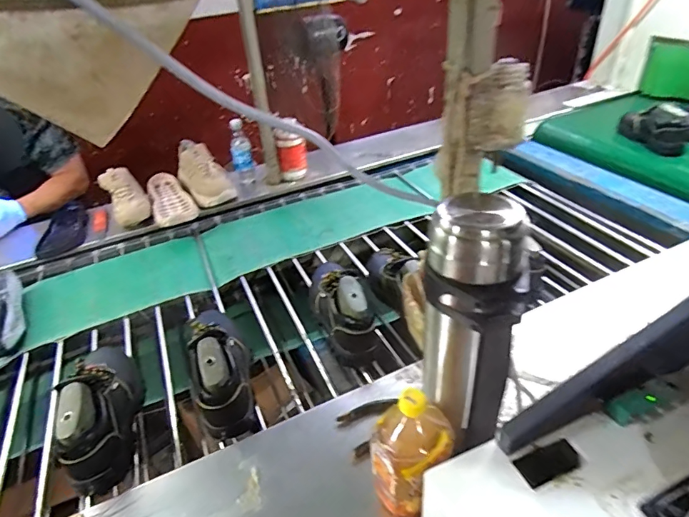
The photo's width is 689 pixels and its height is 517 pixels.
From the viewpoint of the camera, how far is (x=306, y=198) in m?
1.56

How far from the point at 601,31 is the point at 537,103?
1.503ft

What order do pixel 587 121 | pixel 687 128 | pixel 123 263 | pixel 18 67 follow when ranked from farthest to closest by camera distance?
1. pixel 587 121
2. pixel 687 128
3. pixel 123 263
4. pixel 18 67

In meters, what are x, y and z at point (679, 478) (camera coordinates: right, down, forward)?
(0.361, 0.237, 0.480)

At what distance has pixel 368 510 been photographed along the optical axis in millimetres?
617

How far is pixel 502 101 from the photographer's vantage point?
493 millimetres

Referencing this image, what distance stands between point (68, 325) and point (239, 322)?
586mm

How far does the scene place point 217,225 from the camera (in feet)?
4.89

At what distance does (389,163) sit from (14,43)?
4.849 ft

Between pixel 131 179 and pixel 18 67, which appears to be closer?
pixel 18 67

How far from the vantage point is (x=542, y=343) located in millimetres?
887

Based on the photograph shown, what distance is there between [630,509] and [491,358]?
0.20m

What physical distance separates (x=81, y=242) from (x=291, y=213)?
0.66m

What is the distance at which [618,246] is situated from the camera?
1.36 metres

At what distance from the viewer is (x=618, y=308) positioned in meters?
0.93

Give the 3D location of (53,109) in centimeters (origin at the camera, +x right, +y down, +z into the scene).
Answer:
(-21.0, -10.8, 32.3)

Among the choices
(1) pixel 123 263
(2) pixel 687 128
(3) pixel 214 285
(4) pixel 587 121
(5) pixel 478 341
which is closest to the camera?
(5) pixel 478 341

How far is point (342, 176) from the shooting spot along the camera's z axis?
1.69 meters

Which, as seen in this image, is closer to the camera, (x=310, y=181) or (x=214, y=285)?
(x=214, y=285)

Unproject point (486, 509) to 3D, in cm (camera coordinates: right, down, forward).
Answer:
(15.0, 26.4, 47.0)

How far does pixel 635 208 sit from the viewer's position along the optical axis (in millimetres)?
1328

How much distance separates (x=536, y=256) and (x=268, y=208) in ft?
2.98
